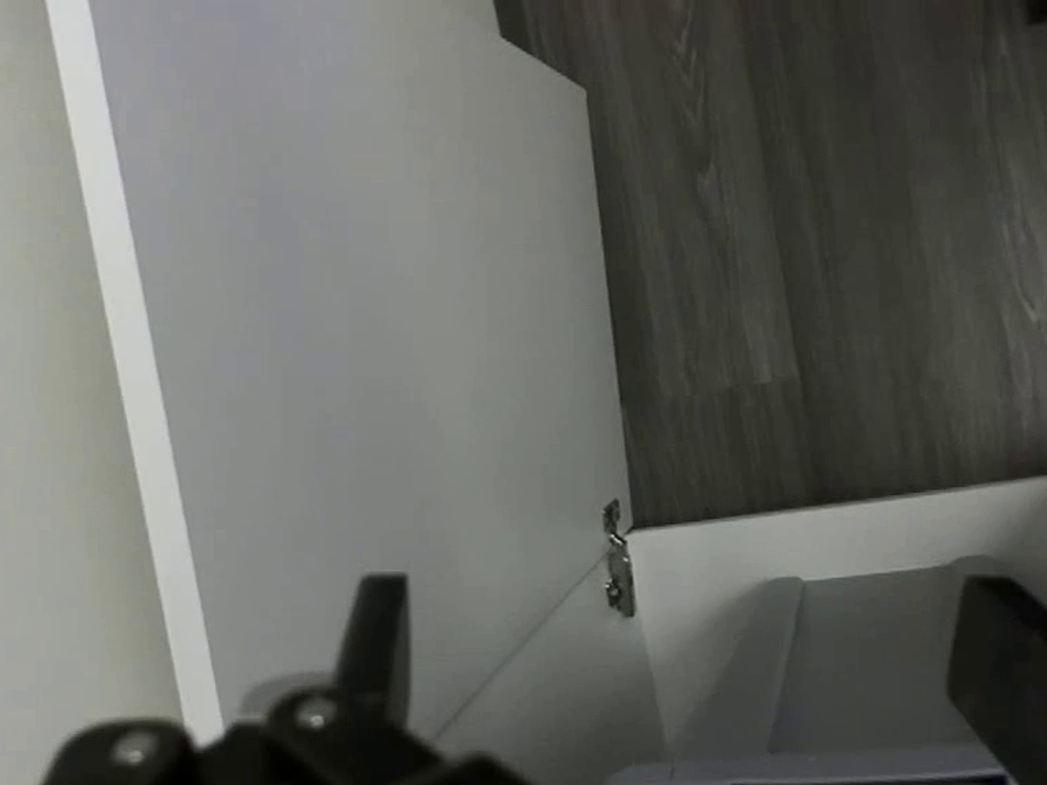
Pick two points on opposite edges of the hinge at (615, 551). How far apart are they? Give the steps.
Real span ≈ 11.5 cm
Edges: (611, 501), (622, 614)
Span in pixels = √((622 - 611)² + (614 - 501)²) = 114 px
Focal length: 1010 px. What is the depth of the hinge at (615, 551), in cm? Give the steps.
Distance = focal length × real span / span in pixels = 1010 × 11.5 / 114 = 101.9 cm
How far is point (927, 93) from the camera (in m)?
1.041
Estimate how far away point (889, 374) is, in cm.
110.3
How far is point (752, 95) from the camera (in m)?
1.103
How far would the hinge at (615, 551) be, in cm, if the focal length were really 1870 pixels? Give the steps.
Distance = focal length × real span / span in pixels = 1870 × 11.5 / 114 = 188.6 cm
